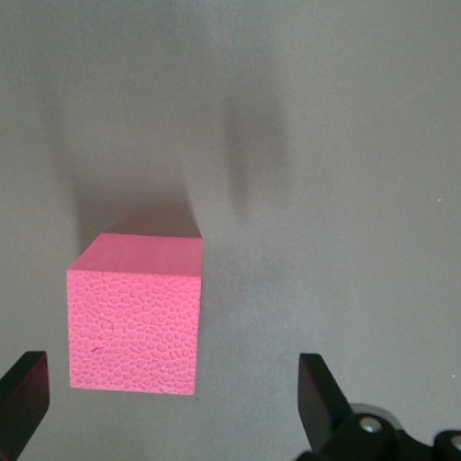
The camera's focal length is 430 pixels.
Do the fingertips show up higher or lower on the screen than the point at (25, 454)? Higher
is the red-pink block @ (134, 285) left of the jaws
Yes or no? Yes
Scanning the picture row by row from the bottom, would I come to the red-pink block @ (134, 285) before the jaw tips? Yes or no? No
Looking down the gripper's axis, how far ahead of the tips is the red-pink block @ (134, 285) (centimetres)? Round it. 3
